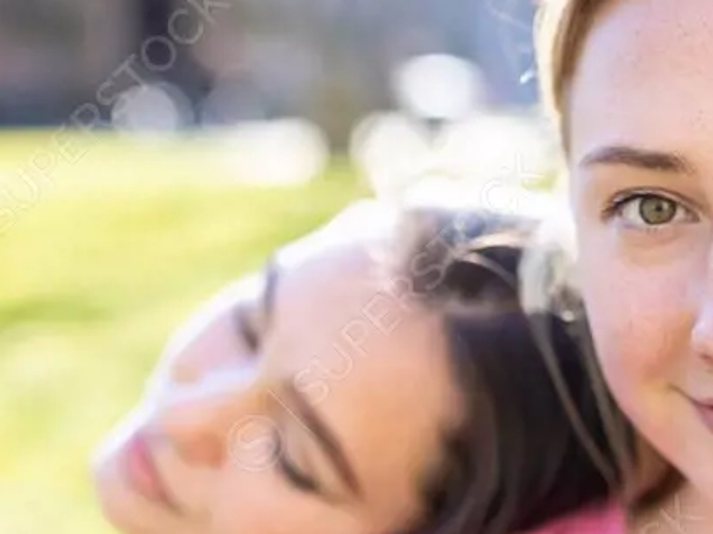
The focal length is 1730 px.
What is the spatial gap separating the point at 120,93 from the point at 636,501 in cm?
3155

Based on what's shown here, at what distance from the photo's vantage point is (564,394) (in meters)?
1.89

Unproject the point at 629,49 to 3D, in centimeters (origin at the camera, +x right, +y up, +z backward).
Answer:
(25, 20, -160)

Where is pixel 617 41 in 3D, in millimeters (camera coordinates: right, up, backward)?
(244, 212, -1613)

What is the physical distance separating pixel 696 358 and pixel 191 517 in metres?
0.67

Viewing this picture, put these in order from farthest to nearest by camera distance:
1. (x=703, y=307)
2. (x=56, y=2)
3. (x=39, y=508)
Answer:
1. (x=56, y=2)
2. (x=39, y=508)
3. (x=703, y=307)

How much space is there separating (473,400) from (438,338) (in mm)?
78

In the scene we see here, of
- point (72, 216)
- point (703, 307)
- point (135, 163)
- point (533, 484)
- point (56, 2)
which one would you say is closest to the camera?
point (703, 307)

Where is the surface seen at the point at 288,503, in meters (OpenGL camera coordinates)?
(-0.07, -0.26, -1.88)

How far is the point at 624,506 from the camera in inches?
74.0

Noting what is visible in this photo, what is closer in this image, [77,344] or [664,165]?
[664,165]

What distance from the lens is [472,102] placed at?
2506 cm

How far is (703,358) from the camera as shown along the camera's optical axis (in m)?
1.52

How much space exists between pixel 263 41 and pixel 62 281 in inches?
1079

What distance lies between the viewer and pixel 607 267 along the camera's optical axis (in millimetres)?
1593

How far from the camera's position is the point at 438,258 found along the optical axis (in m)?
1.96

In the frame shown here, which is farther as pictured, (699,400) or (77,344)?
(77,344)

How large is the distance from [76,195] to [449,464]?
1153 cm

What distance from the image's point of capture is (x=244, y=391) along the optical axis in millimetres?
1907

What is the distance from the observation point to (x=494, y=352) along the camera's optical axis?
75.7 inches

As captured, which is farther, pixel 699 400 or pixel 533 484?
pixel 533 484

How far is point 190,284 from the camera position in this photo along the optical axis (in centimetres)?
965

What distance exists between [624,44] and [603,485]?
0.59 m
